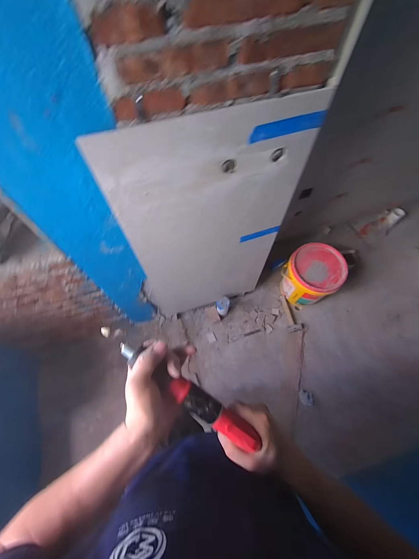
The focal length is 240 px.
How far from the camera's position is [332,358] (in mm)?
1545

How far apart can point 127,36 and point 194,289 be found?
46.23 inches

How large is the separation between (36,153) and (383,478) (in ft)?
5.916

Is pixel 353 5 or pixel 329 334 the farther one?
pixel 329 334

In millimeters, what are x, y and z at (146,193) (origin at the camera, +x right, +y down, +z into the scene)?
(-171, -235, 664)

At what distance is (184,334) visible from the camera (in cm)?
159.1

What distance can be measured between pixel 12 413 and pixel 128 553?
1.318 meters

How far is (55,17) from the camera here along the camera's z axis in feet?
1.200

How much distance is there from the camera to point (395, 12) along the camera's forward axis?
2.735 feet

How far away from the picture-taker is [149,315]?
149.2 centimetres

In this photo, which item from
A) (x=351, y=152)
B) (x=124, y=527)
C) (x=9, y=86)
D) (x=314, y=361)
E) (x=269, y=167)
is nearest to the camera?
(x=124, y=527)

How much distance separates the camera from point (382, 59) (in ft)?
2.988

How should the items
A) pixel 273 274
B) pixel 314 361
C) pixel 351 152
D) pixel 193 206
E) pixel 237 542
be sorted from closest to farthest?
pixel 237 542, pixel 193 206, pixel 351 152, pixel 314 361, pixel 273 274

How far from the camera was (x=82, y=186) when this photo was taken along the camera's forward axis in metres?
0.614

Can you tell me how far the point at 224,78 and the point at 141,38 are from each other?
0.173 meters

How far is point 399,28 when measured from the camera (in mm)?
843

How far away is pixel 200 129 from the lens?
0.576 meters

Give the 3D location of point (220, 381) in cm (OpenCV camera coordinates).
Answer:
(7.0, 62.4, 149.0)

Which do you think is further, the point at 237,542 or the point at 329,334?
the point at 329,334

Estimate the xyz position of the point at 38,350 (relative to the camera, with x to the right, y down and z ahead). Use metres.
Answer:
(-0.890, 0.367, 1.266)

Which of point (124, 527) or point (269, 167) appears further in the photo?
point (269, 167)

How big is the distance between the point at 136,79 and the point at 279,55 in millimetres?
293

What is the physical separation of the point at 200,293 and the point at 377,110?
1239mm
